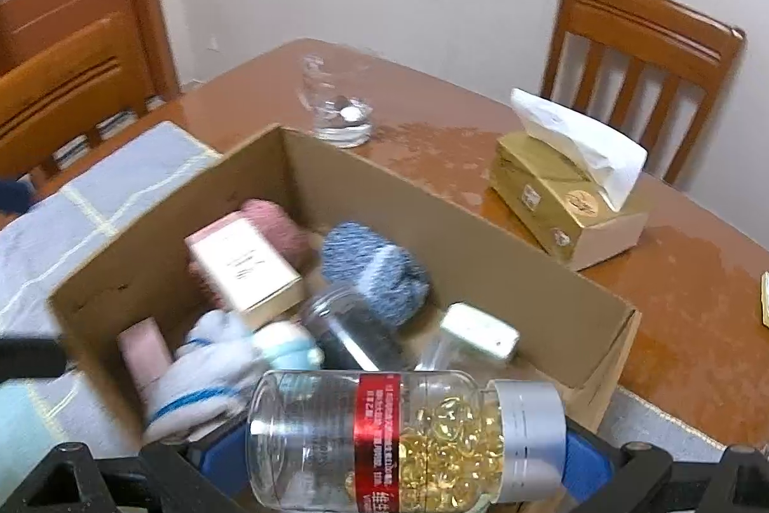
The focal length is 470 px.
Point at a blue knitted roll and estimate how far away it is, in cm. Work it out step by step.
Location: (358, 257)
Edges: (326, 236), (422, 304)
Size in pixels = √((422 - 326)² + (304 - 236)²) = 118 px
Physical size ≈ 8.7 cm
Depth = focal length · physical size / size in pixels = 470 · 8.7 / 118 = 34.7 cm
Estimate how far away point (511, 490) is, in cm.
11.4
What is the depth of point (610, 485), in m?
0.073
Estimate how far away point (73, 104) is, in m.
0.511
